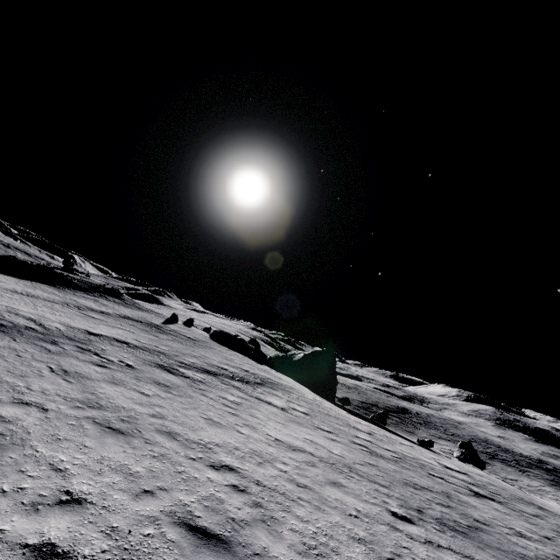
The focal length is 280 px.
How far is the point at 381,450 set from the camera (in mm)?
15539

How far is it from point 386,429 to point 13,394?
88.0ft

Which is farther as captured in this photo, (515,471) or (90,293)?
(515,471)

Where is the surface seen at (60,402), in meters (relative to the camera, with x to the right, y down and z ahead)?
(-6.45, 3.62, 8.24)

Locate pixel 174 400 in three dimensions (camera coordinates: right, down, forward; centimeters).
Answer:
(-448, 511, 1190)

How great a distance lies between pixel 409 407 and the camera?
256 ft

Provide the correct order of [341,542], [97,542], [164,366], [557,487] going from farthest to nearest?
[557,487] → [164,366] → [341,542] → [97,542]

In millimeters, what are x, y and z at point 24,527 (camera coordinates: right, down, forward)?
(-3842, 3711, 4203)

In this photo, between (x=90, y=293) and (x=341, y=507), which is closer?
(x=341, y=507)

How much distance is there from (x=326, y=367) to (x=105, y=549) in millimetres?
37778

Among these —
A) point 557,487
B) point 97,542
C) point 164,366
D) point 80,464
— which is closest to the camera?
point 97,542

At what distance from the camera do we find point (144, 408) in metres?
10.0

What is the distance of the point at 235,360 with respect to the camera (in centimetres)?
2991

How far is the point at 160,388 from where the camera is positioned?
505 inches

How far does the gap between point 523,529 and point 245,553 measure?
42.6ft

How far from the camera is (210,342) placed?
3662 cm

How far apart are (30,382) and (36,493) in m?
5.36

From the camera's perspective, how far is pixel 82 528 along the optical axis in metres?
4.53

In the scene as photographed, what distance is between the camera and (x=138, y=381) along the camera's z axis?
495 inches

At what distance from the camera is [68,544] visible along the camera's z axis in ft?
13.7

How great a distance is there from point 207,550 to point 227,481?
2408 millimetres

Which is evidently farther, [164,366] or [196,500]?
[164,366]

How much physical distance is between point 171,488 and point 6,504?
286cm
